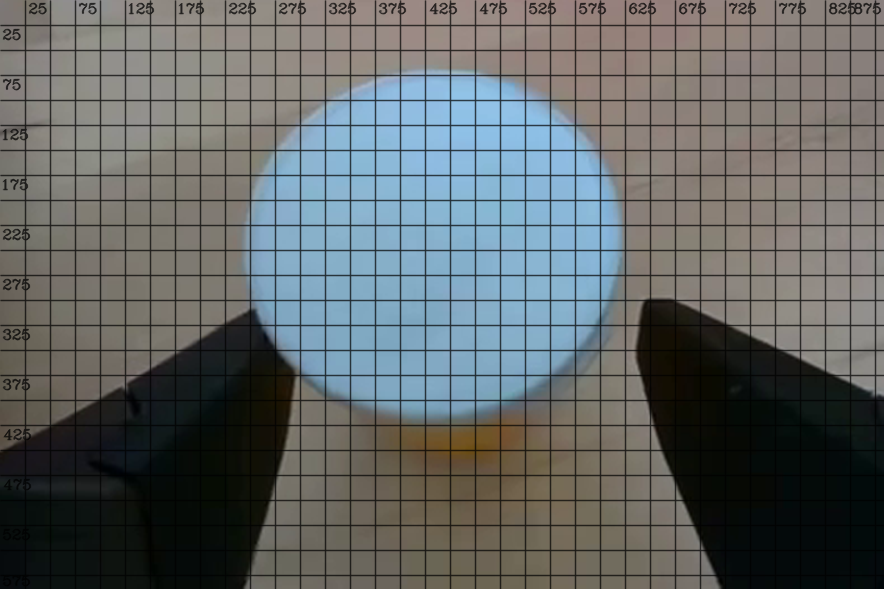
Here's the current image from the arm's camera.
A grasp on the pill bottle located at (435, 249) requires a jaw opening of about 1.7 in.
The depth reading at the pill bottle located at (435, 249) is 3.2 in.
